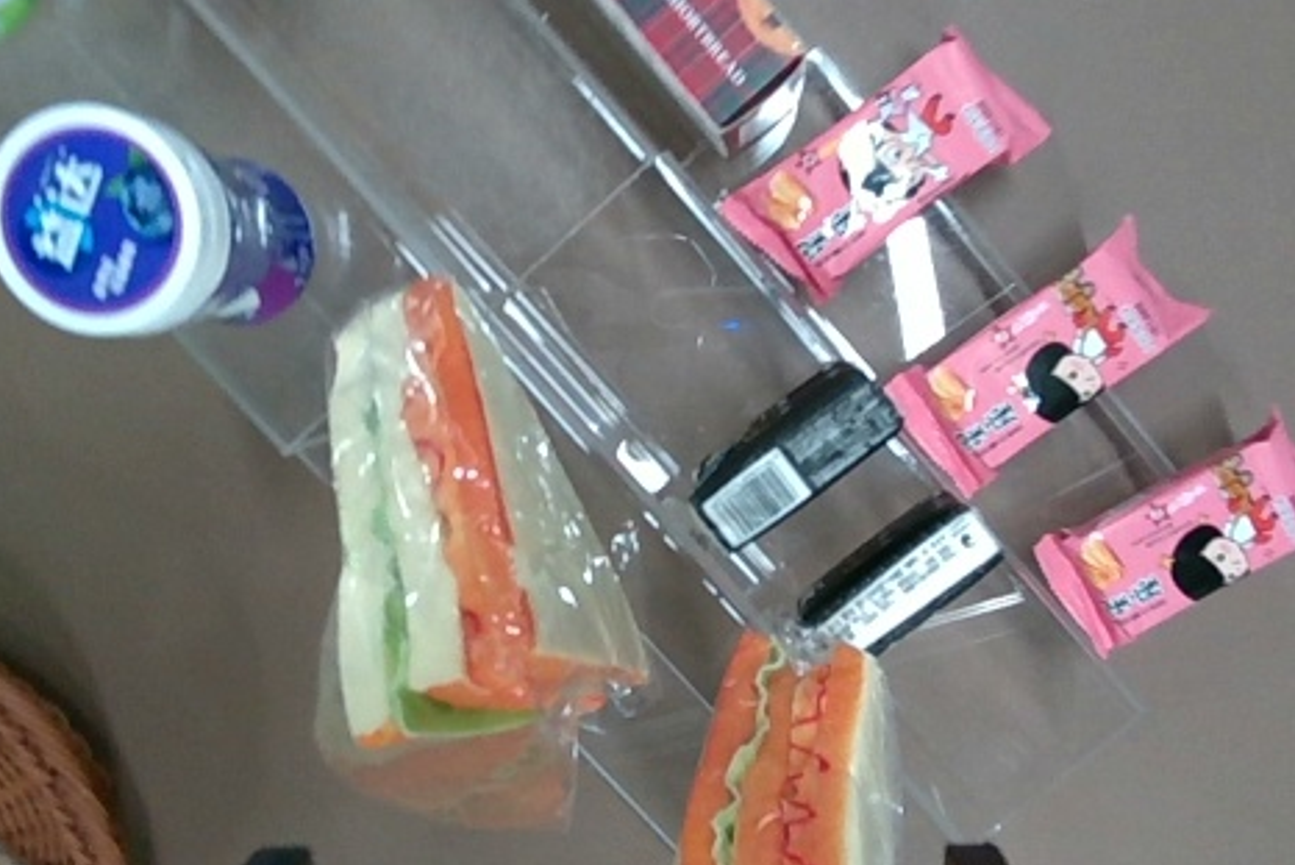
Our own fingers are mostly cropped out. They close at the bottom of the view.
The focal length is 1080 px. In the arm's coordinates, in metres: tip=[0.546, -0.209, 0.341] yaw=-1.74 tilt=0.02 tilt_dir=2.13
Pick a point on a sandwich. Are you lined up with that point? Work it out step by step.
Sandwich: at (785, 844)
Going straight down, the gripper lands at: (693, 549)
Error right in the image ~ 0.026 m
Error up in the image ~ -0.058 m
Image right, in the arm's axes = (cos(yaw), sin(yaw)) = (cos(-1.74), sin(-1.74)) = (-0.168, -0.986)
Image up, in the arm's axes = (-sin(yaw), cos(yaw)) = (0.986, -0.168)
Move = error right * image right + error up * image up = 0.026 * (-0.168, -0.986) + (-0.058) * (0.986, -0.168) = (-0.062, -0.016) m
New position = tip + move = (0.546, -0.209) + (-0.062, -0.016) = (0.484, -0.225) m
Length of the move = sqrt((-0.062)**2 + (-0.016)**2) = 0.064 m
Lined up (within 0.02 m)? 0.064 >= 0.02, so no
